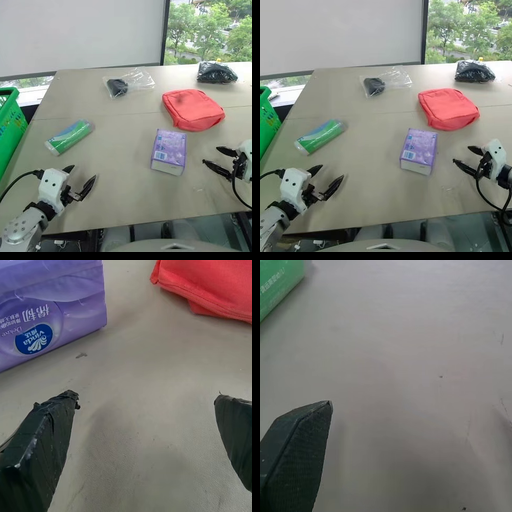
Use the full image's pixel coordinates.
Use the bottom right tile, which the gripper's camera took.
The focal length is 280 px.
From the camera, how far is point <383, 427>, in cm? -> Looks like 12.0 centimeters.
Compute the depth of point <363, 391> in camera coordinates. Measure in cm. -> That's 13.4 centimeters.
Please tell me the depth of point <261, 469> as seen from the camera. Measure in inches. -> Close to 2.4 inches.
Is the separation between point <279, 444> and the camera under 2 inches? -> no
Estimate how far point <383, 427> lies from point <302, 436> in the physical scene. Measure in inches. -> Estimated: 2.0 inches.
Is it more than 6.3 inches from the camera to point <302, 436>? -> no
